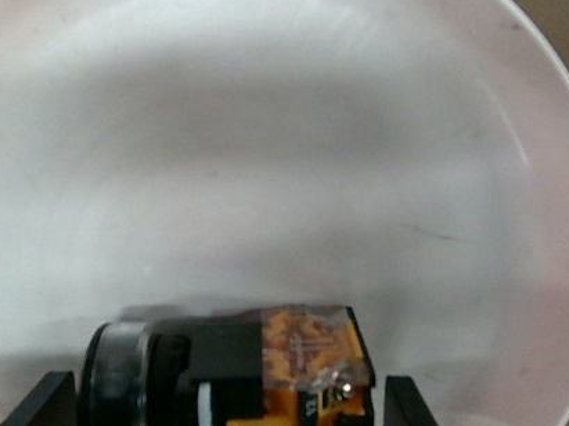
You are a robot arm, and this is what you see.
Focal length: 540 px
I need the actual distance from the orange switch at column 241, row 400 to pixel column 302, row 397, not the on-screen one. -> 1.3cm
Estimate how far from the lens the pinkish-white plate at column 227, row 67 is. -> 12.5cm
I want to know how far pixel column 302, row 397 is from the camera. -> 11.6cm
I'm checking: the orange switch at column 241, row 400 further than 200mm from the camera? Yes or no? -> no
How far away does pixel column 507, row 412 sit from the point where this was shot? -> 15.0cm
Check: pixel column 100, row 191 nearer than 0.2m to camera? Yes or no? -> yes
